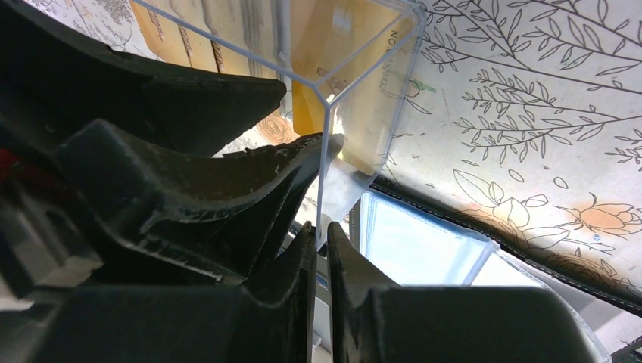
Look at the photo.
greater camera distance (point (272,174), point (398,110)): Point (398,110).
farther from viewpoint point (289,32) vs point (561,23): Point (289,32).
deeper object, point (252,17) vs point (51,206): Point (252,17).
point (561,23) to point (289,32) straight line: 0.104 m.
